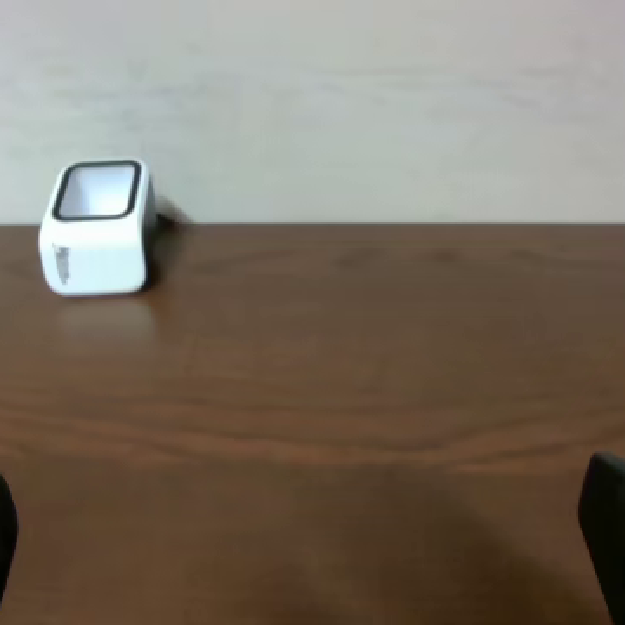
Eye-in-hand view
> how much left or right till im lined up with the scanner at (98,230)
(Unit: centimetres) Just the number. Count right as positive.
-15.6
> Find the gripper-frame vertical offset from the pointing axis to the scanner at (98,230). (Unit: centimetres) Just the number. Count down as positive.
6.1
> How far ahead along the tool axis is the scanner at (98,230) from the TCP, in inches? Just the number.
14.8
